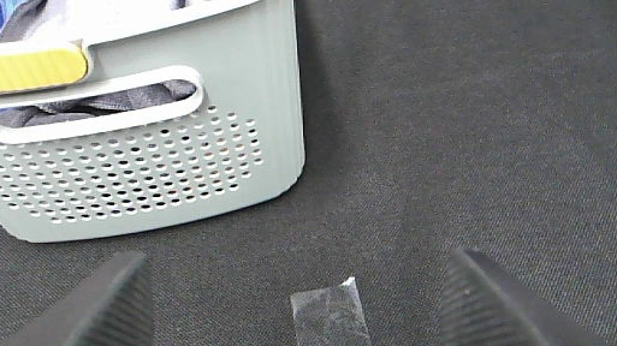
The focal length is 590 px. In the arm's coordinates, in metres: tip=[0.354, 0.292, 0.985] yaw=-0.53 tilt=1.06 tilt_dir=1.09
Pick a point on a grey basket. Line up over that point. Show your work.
Grey basket: pixel (154, 177)
Where the gripper would land: below the picture
Gap right in the picture ≈ -0.102 m
Gap up in the picture ≈ 0.170 m
Picture right, in the arm's axes = (cos(yaw), sin(yaw)) = (cos(-0.53), sin(-0.53)) = (0.863, -0.506)
Picture up, in the arm's axes = (-sin(yaw), cos(yaw)) = (0.506, 0.863)
Move = gap right × picture right + gap up × picture up = -0.102 × (0.863, -0.506) + 0.170 × (0.506, 0.863) = (-0.002, 0.198) m
New position = tip + move = (0.354, 0.292) + (-0.002, 0.198) = (0.352, 0.490) m
Length of the move = √((-0.002)² + 0.198²) = 0.198 m
Lined up before the move (within 0.02 m)? 0.198 ≥ 0.02, so no
